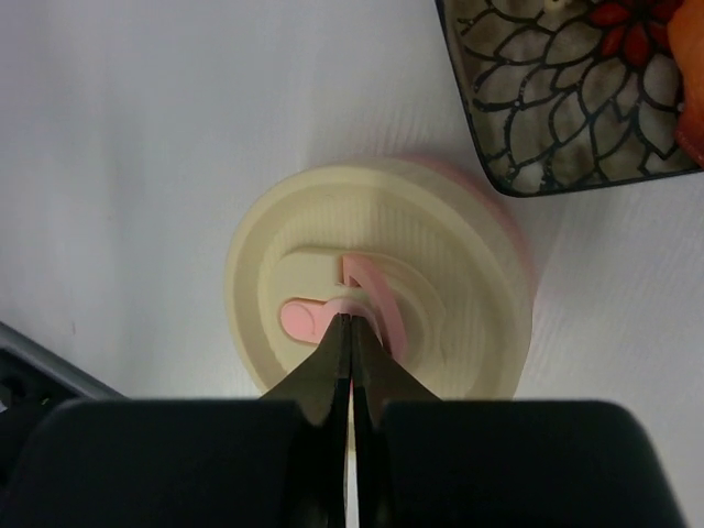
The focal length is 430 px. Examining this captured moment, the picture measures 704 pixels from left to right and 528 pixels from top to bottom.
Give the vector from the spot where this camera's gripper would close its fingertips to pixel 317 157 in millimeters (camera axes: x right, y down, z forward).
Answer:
(-17, -73, 59)

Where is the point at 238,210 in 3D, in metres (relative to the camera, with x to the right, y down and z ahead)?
(-0.066, -0.032, 0.240)

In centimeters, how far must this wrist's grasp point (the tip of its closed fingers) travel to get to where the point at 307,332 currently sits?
1.8

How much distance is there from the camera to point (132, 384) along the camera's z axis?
0.345 m

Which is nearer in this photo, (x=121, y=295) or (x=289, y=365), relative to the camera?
(x=289, y=365)

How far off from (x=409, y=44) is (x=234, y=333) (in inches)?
5.42

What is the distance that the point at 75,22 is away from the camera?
253mm

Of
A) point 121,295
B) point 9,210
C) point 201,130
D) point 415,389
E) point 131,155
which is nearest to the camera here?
point 415,389

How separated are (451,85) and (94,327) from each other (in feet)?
1.070

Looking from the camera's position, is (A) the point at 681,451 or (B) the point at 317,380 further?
(A) the point at 681,451

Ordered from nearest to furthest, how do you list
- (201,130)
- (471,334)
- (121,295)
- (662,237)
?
(471,334), (662,237), (201,130), (121,295)

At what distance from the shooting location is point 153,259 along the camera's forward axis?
0.937 feet

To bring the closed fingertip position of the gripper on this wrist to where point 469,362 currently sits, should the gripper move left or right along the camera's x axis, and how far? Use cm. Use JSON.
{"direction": "right", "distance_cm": 3.7}

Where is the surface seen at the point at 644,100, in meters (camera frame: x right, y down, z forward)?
(0.092, -0.054, 0.136)

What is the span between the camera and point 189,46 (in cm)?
22.2

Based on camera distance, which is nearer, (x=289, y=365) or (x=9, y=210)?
(x=289, y=365)

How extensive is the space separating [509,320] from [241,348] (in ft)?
0.346

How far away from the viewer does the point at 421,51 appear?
0.567ft

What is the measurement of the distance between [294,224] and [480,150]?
0.229 ft

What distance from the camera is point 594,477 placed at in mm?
30

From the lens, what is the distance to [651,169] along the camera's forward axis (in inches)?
5.14

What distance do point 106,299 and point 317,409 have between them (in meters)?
0.313

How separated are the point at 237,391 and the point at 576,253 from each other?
224 mm

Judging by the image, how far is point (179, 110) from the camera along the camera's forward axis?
0.238m

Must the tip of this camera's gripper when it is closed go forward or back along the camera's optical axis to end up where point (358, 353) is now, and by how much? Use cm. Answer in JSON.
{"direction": "back", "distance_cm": 4.2}

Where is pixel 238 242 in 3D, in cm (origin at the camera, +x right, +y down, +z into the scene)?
(-4.4, -1.0, 16.2)

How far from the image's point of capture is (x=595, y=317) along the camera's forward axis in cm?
17.4
